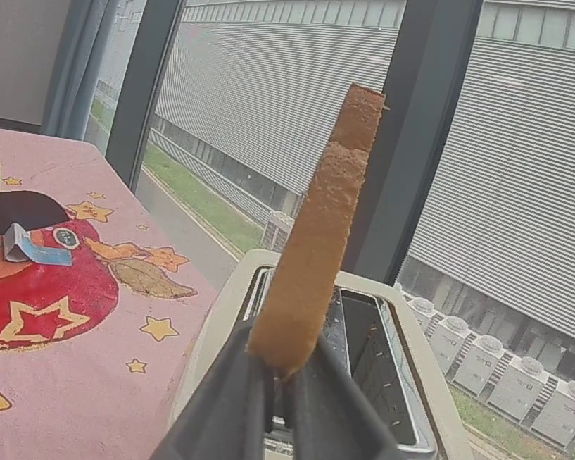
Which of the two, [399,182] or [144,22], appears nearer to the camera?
[399,182]

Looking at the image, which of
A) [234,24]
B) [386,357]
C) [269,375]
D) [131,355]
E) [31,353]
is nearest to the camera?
[269,375]

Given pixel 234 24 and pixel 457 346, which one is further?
pixel 234 24

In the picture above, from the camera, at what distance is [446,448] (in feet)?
0.465

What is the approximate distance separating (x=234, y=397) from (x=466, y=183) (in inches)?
26.00

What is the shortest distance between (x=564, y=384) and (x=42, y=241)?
82.4cm

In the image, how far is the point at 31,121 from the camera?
3060mm

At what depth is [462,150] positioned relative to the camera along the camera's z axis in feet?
2.069

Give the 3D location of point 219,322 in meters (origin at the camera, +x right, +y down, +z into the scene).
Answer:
(-0.034, 0.048, 0.189)

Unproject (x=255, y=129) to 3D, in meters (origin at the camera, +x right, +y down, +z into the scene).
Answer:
(-0.101, -0.308, 1.098)

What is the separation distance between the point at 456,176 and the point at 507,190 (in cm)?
10.0

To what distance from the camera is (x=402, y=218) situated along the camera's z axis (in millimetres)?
678

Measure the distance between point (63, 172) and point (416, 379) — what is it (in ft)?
2.567

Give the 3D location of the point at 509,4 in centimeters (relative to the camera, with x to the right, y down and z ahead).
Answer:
(42.1, -39.3, 52.6)

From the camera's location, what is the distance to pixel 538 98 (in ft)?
1.705

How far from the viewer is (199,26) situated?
1.404 meters

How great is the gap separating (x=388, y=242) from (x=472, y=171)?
20.2 cm

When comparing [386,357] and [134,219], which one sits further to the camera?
[134,219]

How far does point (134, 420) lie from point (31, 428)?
0.081 m

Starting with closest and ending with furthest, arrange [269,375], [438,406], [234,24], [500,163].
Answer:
1. [269,375]
2. [438,406]
3. [500,163]
4. [234,24]

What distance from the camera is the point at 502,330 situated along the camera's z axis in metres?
0.590

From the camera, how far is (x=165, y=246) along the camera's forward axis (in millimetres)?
583

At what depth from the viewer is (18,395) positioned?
25.2 cm
